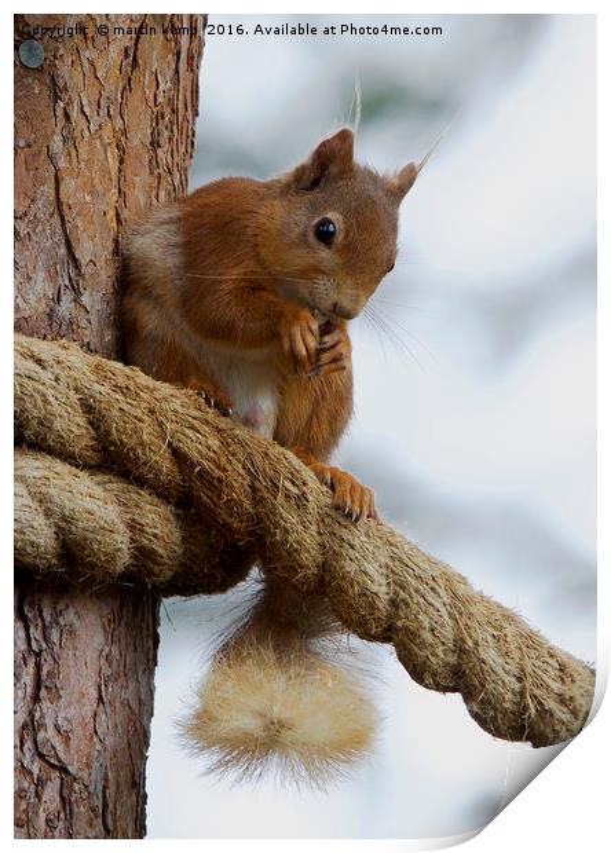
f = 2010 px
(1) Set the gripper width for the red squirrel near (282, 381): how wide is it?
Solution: About 92 millimeters.
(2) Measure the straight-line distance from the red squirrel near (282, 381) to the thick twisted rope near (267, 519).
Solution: About 104 millimeters.
